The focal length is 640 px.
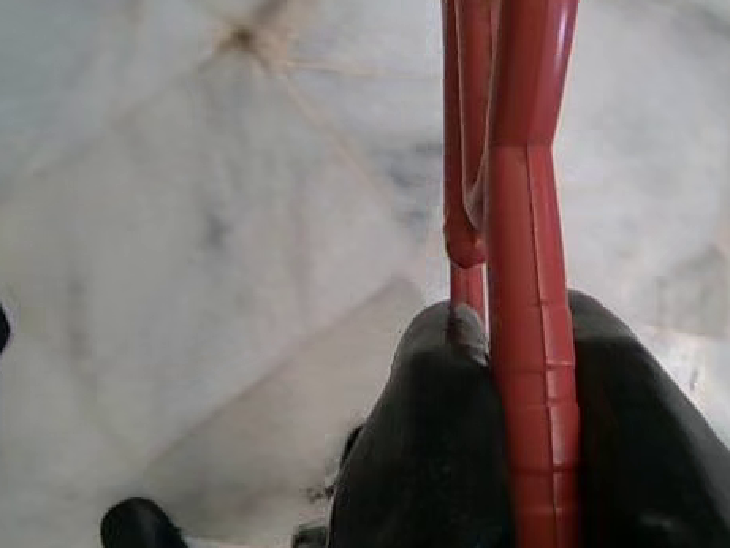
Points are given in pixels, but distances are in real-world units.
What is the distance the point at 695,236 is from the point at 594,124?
6.23 inches

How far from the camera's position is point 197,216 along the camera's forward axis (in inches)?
26.70

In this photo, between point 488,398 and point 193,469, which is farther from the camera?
point 193,469

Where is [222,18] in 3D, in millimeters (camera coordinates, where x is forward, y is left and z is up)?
(710, 153, 276)

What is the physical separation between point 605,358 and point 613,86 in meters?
0.687

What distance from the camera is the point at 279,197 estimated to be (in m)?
0.676

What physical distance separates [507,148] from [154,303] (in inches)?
25.39

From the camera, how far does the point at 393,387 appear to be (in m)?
0.068

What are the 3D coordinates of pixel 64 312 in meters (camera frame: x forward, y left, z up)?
(0.672, 0.308, -0.041)

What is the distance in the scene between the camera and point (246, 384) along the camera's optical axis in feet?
2.128

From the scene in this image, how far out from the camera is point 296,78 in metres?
0.694

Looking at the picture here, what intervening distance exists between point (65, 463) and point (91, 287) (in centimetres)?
17.8

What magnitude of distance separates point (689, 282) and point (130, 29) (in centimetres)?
65.6

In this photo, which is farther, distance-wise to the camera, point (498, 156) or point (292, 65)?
point (292, 65)

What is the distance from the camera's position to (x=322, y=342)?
0.651 meters

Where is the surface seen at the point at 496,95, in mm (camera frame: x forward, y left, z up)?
(66, -14, 18)

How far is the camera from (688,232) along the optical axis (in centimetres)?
65.0

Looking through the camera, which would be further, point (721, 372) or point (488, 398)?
point (721, 372)

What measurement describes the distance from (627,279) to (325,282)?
0.312m

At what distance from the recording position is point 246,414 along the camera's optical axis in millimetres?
644

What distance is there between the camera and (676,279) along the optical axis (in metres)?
0.645
